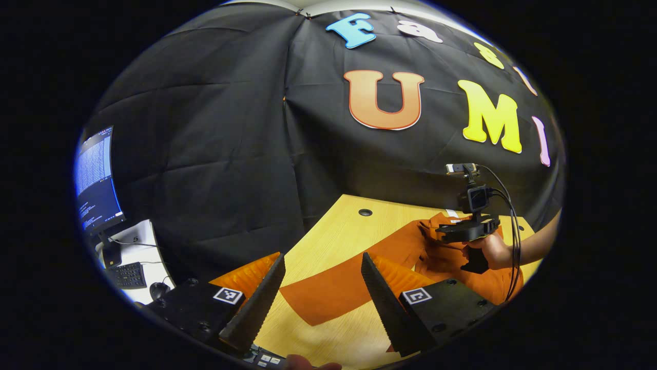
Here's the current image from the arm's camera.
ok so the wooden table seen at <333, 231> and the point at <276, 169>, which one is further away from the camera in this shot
The point at <276, 169>

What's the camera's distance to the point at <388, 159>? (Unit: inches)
About 22.7 in

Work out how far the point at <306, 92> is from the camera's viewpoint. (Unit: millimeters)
About 567 mm

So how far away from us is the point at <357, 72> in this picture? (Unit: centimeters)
About 47.8 cm

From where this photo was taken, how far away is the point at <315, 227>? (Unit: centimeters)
About 48.2 cm

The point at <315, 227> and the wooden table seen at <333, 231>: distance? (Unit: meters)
About 0.058 m

